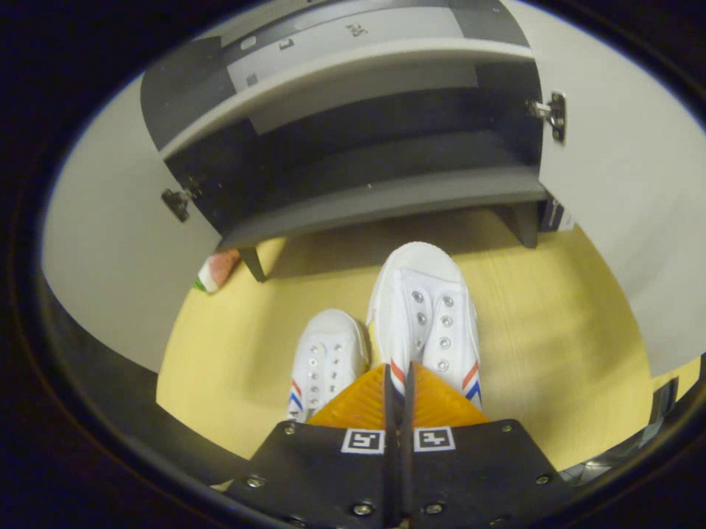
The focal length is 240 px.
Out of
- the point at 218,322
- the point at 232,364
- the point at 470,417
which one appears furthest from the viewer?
the point at 218,322

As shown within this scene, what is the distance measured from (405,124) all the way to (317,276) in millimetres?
433

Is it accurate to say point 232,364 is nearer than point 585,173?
No

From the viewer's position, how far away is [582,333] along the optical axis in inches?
6.65

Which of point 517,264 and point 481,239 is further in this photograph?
point 481,239

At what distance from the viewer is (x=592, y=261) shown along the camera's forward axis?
215 millimetres

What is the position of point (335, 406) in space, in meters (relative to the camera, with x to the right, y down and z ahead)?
(-0.012, 0.077, 0.095)

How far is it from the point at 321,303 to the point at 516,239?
323 millimetres

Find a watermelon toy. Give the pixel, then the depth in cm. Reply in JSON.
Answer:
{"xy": [218, 270], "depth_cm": 43.3}

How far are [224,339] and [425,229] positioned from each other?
0.422m

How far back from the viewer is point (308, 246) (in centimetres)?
45.6

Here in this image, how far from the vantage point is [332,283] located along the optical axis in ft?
1.201

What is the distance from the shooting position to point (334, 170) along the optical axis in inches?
15.86

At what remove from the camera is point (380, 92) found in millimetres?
406

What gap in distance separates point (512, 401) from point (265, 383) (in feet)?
1.028

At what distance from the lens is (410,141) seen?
1.380ft

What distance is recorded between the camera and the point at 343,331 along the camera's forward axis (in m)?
0.253

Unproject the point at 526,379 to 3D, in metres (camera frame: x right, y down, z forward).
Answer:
(0.177, 0.141, 0.172)

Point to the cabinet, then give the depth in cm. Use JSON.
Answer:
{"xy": [365, 198], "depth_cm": 27.9}

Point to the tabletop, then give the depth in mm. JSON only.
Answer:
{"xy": [557, 353], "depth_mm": 172}
